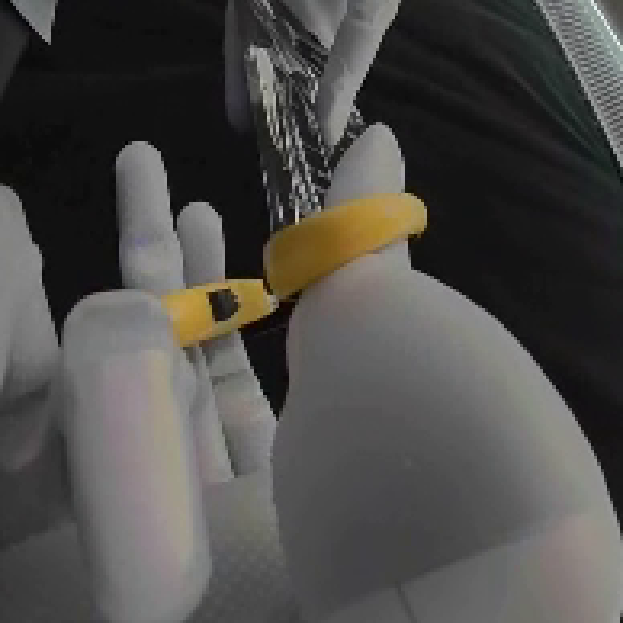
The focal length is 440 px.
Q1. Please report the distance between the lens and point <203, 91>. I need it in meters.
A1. About 0.757 m.

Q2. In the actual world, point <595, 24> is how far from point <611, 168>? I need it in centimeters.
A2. I'd say 50.0 cm.

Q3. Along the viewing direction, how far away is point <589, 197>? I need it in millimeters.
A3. 1157 mm.

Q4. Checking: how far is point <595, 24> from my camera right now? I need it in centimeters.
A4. About 132.7 cm from the camera.

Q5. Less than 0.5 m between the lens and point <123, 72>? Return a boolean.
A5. False

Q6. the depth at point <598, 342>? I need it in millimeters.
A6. Its depth is about 949 mm.

